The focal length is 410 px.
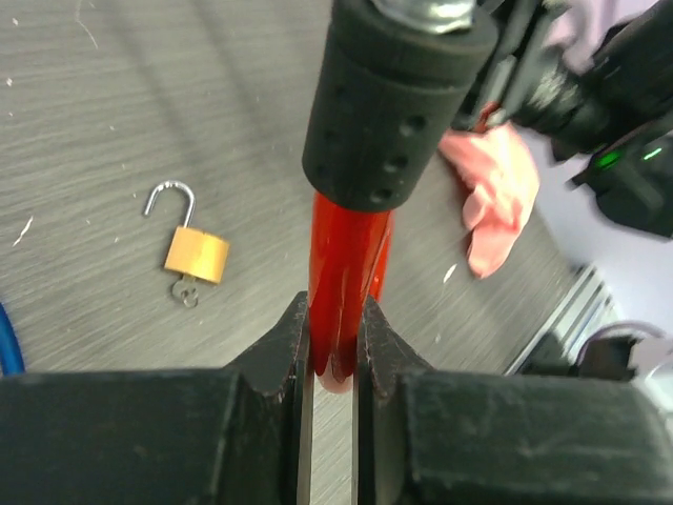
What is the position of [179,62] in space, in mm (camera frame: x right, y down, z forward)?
(-157, -191, 407)

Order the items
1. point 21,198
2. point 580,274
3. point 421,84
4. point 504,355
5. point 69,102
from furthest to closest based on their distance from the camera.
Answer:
point 580,274
point 504,355
point 69,102
point 21,198
point 421,84

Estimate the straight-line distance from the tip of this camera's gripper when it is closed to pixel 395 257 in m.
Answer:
0.354

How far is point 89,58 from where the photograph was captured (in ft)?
1.182

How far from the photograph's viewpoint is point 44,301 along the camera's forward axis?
0.973 ft

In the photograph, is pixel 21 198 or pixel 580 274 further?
pixel 580 274

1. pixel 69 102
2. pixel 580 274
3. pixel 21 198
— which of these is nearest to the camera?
pixel 21 198

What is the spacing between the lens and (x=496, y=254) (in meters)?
0.570

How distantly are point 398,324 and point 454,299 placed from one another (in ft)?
0.348

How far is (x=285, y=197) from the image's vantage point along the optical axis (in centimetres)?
43.3

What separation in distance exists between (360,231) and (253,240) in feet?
1.110

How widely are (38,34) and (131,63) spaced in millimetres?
71

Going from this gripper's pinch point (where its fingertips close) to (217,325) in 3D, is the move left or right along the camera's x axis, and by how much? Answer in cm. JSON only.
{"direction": "left", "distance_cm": 10.2}

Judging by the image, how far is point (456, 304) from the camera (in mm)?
532

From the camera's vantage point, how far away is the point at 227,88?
43.0cm

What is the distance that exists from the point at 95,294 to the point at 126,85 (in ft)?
0.632

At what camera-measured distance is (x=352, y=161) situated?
61 millimetres

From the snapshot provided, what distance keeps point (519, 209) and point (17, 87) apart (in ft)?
1.835

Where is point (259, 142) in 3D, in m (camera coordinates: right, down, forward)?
(-0.082, -0.117, 0.434)

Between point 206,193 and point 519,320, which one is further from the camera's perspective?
point 519,320

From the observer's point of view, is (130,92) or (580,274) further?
(580,274)

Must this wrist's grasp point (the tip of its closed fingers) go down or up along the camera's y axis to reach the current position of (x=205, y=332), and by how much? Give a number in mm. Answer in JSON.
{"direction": "down", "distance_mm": 51}

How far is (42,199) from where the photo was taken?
1.026ft

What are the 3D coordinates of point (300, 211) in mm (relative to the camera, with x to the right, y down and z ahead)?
(-39, -45, 439)

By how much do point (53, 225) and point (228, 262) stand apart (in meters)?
0.139

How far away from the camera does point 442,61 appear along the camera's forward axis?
49 millimetres

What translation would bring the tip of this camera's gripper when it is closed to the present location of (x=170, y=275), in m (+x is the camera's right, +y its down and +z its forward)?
(-0.139, 0.001, 0.199)
